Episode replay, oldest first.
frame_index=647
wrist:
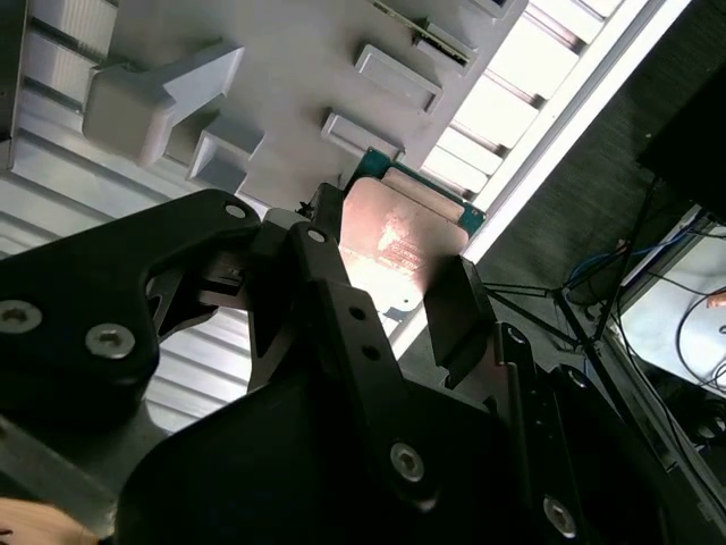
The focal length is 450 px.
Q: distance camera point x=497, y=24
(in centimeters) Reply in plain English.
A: Point x=497, y=24 sits 27.4 centimeters from the camera.
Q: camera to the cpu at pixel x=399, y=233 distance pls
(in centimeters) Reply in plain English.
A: The depth of the cpu at pixel x=399, y=233 is 14.6 centimeters.
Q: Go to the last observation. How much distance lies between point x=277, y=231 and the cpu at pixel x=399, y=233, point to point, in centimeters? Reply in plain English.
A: Straight-line distance, point x=277, y=231 to the cpu at pixel x=399, y=233: 4.6 centimeters.
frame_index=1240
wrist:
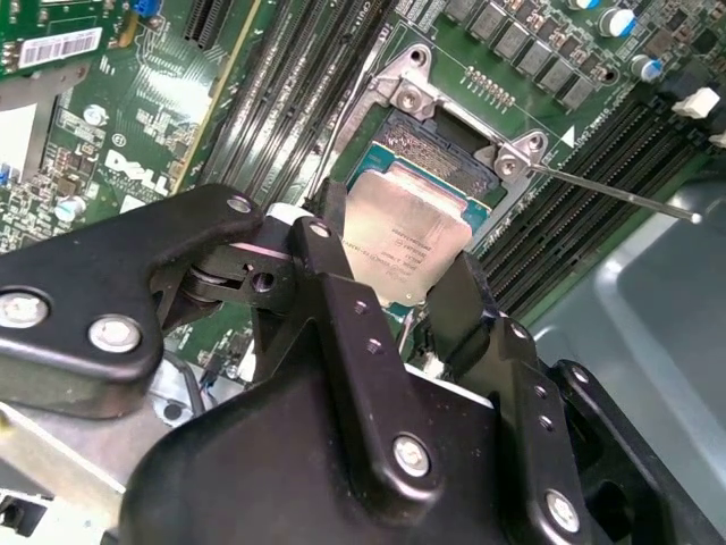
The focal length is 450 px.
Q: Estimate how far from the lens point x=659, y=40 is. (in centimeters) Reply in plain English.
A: From the look of it, point x=659, y=40 is 15.1 centimeters from the camera.
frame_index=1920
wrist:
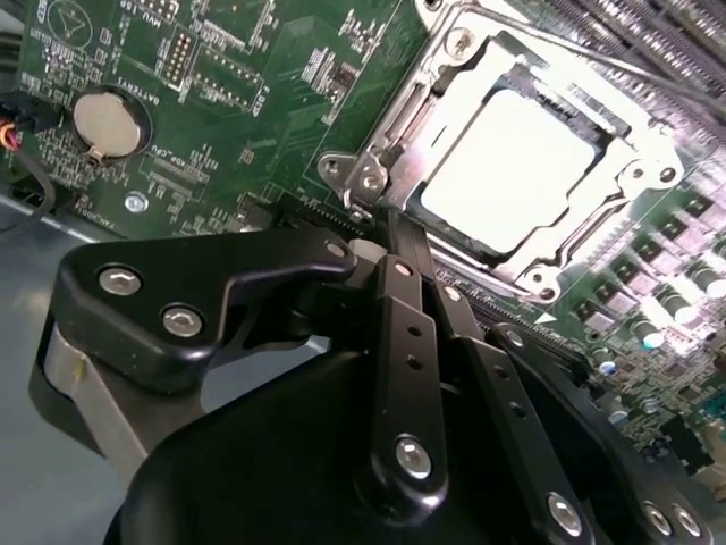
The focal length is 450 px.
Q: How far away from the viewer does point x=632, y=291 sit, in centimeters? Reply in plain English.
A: Along the camera's viewing axis, point x=632, y=291 is 16.5 centimeters out.
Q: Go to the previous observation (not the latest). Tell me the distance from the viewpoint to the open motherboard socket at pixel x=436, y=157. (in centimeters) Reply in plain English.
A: From where the picture was taken, the open motherboard socket at pixel x=436, y=157 is about 17.5 centimeters away.
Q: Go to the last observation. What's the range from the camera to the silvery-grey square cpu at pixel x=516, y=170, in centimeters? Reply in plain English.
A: The silvery-grey square cpu at pixel x=516, y=170 sits 13.8 centimeters from the camera.
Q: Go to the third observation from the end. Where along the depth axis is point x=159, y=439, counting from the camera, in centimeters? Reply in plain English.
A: The distance between the lens and point x=159, y=439 is 6.5 centimeters.
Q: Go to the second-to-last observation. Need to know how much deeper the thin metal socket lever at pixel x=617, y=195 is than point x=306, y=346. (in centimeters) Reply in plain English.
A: Taking point x=306, y=346 as the reference, the thin metal socket lever at pixel x=617, y=195 is farther away by 4.7 centimeters.
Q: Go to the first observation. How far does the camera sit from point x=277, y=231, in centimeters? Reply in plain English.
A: The estimated depth of point x=277, y=231 from the camera is 11.4 centimeters.
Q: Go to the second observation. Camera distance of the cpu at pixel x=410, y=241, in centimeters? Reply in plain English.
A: The cpu at pixel x=410, y=241 sits 14.7 centimeters from the camera.
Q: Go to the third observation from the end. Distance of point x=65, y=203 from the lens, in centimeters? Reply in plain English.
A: The depth of point x=65, y=203 is 35.4 centimeters.
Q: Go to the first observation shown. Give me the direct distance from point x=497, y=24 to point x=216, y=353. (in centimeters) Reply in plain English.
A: The 3D distance between point x=497, y=24 and point x=216, y=353 comes to 36.3 centimeters.
